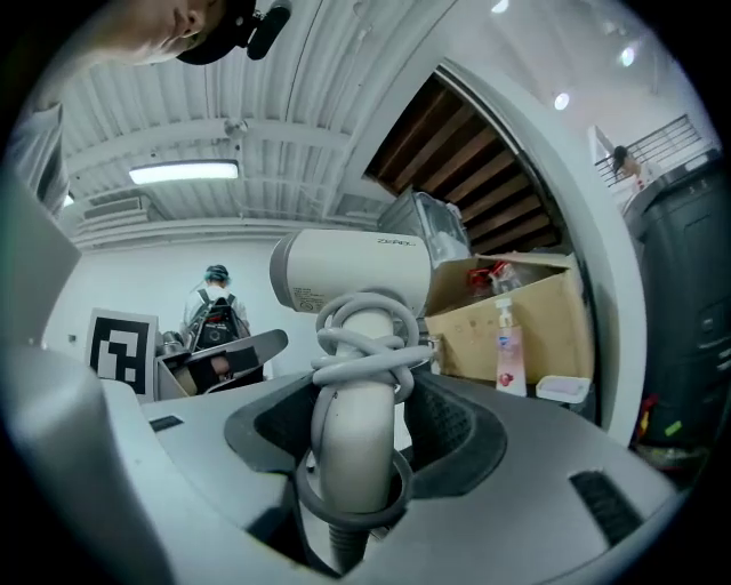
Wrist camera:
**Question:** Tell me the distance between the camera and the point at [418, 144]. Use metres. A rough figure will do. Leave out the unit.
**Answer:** 1.4

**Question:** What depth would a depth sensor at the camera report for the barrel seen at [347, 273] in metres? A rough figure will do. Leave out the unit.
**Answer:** 0.1

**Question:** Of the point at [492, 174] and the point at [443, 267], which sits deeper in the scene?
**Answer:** point at [492, 174]

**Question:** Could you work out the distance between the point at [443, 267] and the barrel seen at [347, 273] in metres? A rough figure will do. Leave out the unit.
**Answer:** 0.7

